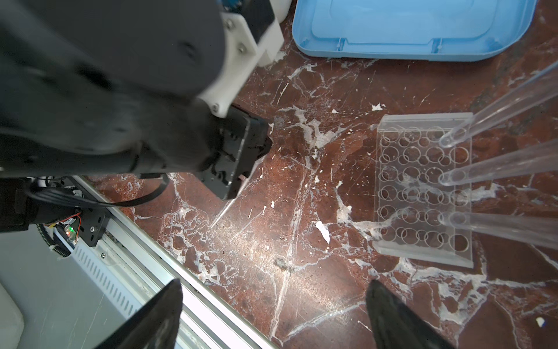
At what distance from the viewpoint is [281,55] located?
29.3 centimetres

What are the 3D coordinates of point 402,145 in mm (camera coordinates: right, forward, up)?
(152, 227, 33)

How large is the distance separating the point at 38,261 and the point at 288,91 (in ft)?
2.060

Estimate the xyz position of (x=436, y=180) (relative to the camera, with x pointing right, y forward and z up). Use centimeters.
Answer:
(18.0, 21.3, -0.5)

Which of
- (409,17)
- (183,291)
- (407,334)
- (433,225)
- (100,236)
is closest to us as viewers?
(407,334)

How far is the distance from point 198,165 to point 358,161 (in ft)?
0.616

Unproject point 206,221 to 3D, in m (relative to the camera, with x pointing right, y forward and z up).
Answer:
(-0.100, 0.304, -0.067)

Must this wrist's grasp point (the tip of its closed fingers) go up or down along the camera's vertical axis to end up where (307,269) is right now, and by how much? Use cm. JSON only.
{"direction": "down", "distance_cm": 6.1}

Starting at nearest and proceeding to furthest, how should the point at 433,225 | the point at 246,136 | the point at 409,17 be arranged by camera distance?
the point at 246,136 → the point at 433,225 → the point at 409,17

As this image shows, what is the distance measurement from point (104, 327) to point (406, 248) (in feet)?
1.615

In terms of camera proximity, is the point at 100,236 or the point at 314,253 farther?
the point at 100,236

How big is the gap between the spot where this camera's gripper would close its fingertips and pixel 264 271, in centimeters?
18.7

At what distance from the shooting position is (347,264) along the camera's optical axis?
235mm

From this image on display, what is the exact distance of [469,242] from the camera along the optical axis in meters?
0.201

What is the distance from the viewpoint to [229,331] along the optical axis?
272mm

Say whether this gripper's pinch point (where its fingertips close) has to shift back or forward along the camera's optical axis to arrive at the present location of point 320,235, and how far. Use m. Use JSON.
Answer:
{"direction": "forward", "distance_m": 0.154}

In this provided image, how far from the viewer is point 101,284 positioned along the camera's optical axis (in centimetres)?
35.8

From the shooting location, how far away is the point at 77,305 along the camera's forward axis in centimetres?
37.4

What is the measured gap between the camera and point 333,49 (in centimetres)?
26.3

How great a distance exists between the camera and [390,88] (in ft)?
0.789

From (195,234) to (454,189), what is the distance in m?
0.338

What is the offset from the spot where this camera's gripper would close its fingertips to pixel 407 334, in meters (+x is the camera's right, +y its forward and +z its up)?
(0.046, -0.029, 0.001)

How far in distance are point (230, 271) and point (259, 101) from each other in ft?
0.778

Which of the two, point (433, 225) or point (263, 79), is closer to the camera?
point (433, 225)

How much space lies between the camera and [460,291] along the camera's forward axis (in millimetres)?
199

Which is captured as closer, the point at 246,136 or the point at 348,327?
the point at 246,136

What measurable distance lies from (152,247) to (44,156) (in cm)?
29.2
